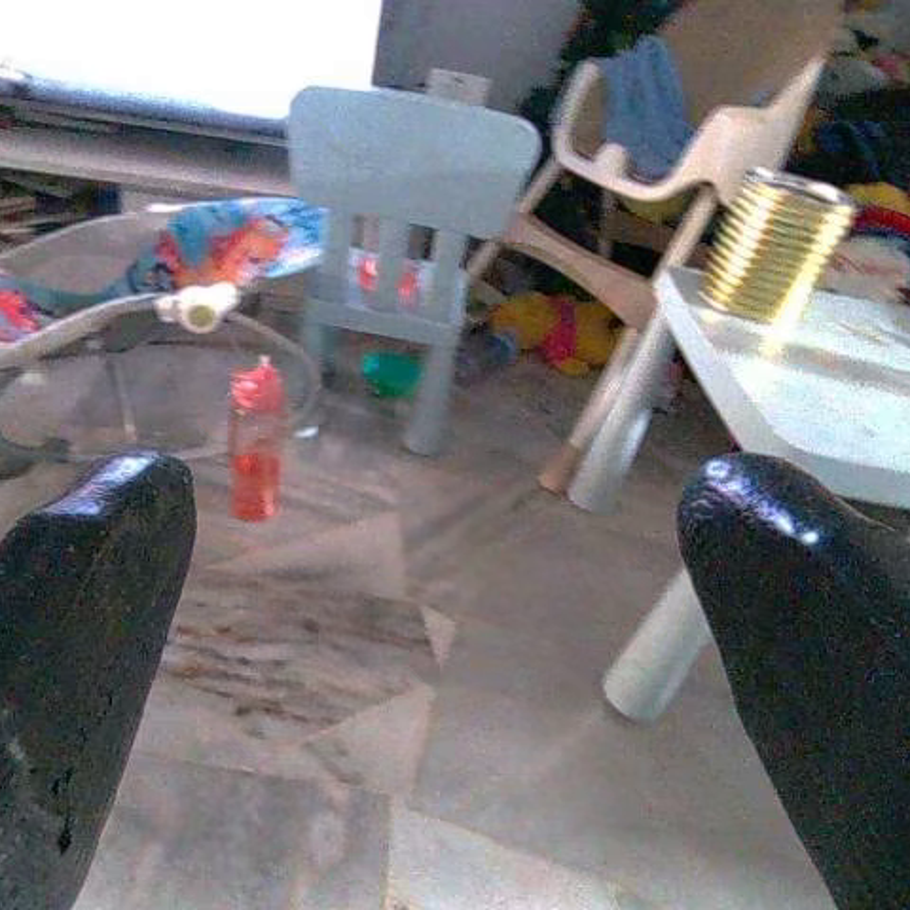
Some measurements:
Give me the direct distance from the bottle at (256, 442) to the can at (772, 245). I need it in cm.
76.6cm.

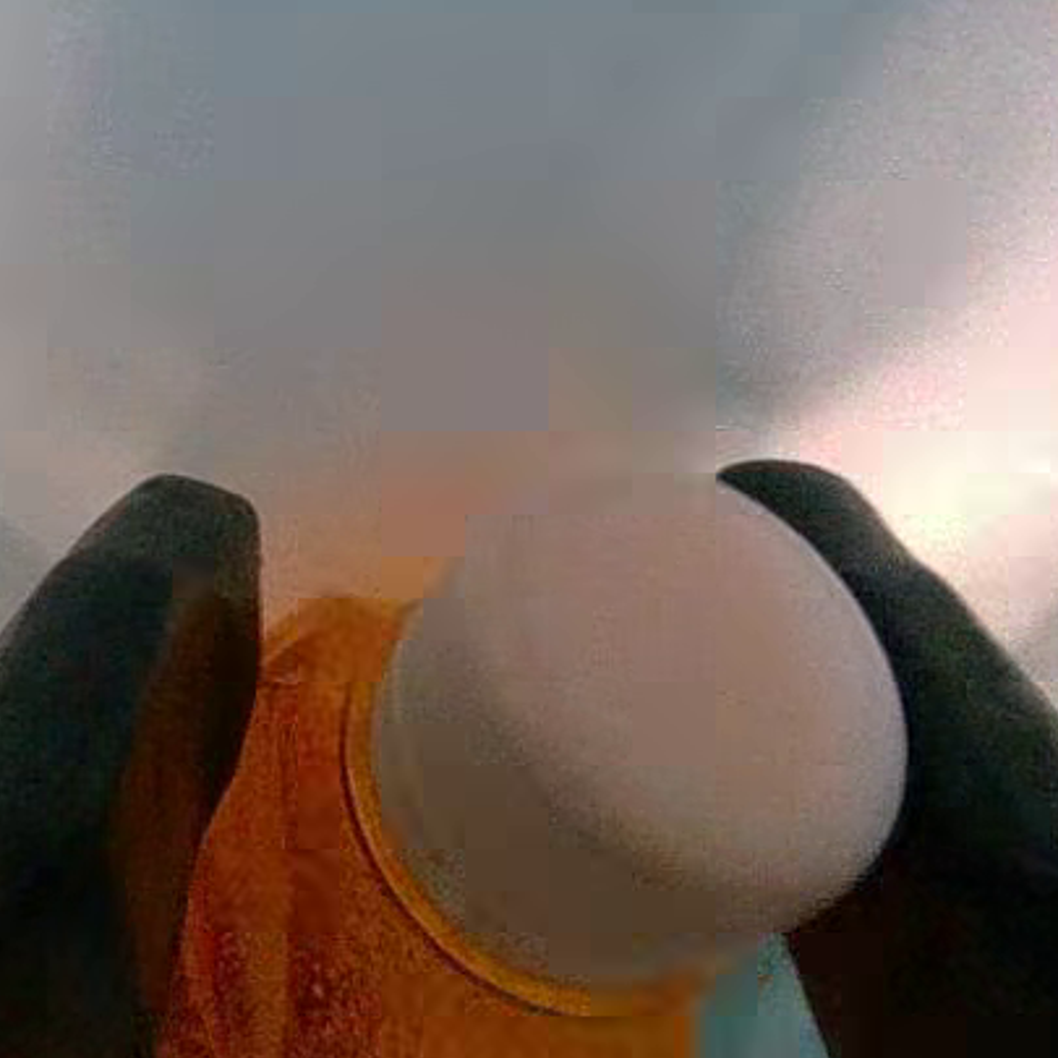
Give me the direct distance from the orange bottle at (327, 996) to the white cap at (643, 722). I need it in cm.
3.2cm.

